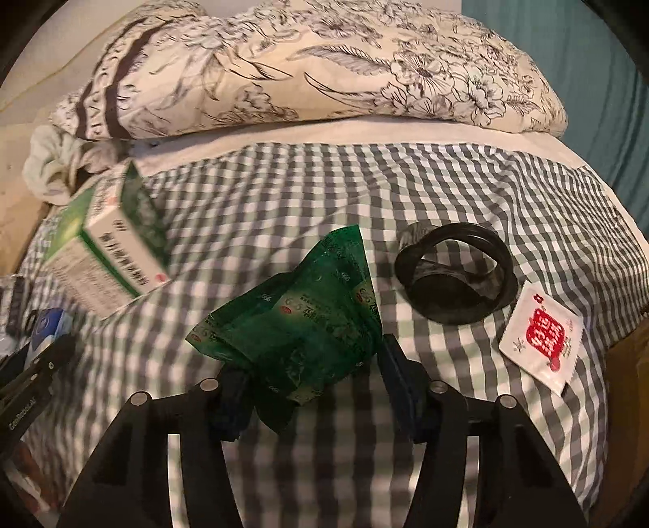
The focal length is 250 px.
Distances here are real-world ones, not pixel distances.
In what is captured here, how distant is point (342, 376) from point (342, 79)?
0.321 meters

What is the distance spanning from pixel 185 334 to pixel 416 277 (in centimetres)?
14.4

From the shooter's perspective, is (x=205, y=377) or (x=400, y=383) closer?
(x=400, y=383)

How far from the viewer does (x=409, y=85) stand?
25.3cm

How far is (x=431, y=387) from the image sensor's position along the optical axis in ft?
0.234

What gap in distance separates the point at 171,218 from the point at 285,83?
20.9 centimetres

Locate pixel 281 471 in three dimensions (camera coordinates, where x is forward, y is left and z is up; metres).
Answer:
(0.090, 0.020, -0.094)

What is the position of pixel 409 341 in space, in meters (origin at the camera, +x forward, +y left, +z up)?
(0.129, -0.046, -0.038)

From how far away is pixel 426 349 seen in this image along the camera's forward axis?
125mm

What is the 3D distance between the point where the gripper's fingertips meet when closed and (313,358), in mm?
34

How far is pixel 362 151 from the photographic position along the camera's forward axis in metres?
0.252

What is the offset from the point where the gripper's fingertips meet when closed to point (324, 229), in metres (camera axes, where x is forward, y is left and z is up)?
(0.045, 0.001, 0.067)

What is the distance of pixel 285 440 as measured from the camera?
0.100m

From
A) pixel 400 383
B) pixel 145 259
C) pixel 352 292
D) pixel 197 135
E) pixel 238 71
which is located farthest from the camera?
pixel 197 135

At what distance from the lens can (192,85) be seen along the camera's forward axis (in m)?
0.220

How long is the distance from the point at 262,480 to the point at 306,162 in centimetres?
26.2

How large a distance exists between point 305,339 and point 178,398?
53mm

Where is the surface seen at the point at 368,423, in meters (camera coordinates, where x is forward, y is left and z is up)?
(0.103, -0.021, -0.072)

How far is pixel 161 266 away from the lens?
5.97 inches

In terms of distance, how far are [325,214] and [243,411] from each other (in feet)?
0.499

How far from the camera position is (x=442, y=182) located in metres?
0.211

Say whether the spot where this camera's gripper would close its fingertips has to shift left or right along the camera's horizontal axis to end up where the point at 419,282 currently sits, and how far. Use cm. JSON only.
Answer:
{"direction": "right", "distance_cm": 5.4}

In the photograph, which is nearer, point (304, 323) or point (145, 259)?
point (304, 323)

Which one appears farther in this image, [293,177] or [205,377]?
[293,177]

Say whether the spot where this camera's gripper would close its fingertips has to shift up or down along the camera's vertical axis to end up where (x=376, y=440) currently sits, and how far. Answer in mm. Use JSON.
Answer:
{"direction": "down", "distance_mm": 43}

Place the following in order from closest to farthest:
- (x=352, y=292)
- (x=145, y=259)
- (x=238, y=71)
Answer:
(x=352, y=292) < (x=145, y=259) < (x=238, y=71)

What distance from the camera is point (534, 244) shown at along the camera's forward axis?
15.8 cm
